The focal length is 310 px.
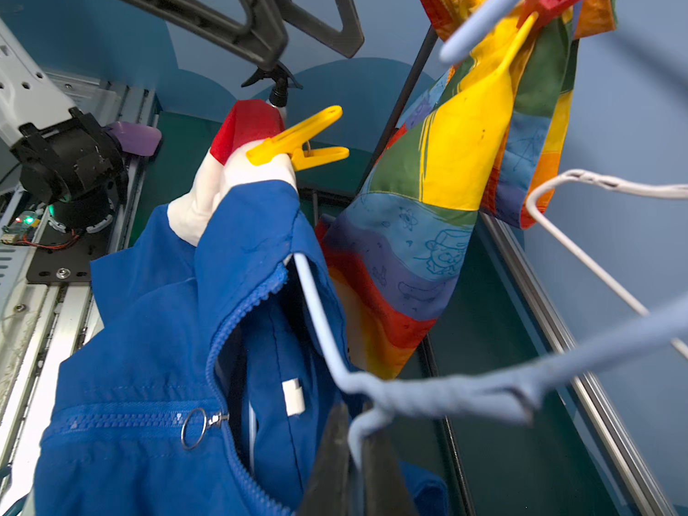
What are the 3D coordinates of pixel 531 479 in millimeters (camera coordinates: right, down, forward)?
(289, 316, 479)

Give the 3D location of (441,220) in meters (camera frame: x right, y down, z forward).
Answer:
(0.069, -0.025, 0.215)

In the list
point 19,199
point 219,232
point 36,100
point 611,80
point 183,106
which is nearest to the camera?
point 219,232

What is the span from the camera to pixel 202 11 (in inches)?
4.77

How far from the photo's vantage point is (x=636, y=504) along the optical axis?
46.9cm

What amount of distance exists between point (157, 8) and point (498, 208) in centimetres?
26.9

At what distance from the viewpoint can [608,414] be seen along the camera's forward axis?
0.513 m

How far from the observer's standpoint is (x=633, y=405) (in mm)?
502

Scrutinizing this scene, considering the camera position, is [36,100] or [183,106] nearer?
[36,100]

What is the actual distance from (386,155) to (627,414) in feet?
1.960

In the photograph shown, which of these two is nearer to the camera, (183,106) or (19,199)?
(19,199)

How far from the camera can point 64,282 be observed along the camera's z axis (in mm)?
386

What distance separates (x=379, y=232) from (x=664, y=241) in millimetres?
504

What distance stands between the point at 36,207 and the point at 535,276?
2.793ft

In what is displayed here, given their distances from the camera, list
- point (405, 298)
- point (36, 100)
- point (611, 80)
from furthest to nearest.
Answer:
1. point (611, 80)
2. point (36, 100)
3. point (405, 298)

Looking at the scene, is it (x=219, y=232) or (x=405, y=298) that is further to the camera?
(x=405, y=298)

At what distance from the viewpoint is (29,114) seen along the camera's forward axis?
297mm

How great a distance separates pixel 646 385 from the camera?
0.486m

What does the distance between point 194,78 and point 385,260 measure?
59.1 cm

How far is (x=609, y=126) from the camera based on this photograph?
0.535m

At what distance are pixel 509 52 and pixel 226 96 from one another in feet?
2.064

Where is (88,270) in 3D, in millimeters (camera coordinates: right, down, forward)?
(-328, 15, 399)

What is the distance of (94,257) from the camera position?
1.351 feet
